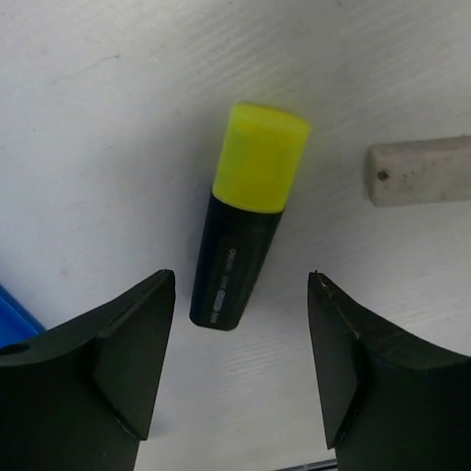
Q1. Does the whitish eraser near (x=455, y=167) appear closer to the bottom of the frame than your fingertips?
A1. nope

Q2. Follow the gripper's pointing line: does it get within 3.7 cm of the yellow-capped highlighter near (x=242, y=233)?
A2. yep

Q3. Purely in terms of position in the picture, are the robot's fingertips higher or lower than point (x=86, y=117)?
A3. lower

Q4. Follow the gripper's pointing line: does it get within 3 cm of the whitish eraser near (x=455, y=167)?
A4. nope

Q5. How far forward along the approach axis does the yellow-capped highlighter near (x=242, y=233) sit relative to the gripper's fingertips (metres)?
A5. about 0.011 m

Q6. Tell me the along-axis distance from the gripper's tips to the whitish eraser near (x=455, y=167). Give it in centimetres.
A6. about 2.0 cm

